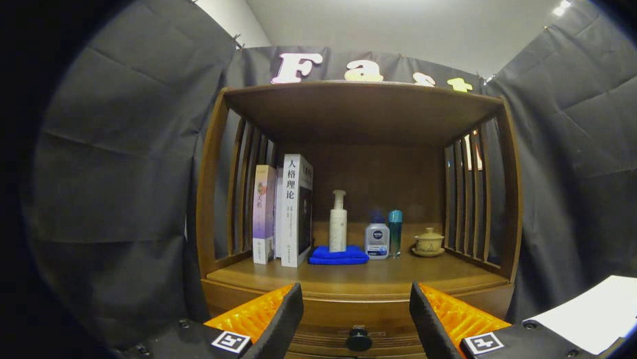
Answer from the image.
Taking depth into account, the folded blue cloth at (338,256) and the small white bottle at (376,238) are 4.3 inches apart.
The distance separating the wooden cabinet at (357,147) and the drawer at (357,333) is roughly 22.9 inches.
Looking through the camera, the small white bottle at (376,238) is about 20.0 inches away.
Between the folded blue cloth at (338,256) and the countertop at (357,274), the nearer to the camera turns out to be the countertop.
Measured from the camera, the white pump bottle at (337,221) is 21.2 inches away.
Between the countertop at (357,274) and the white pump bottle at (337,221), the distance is 7.0 inches.
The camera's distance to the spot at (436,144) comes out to 23.8 inches.
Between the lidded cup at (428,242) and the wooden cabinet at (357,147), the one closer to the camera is the lidded cup.
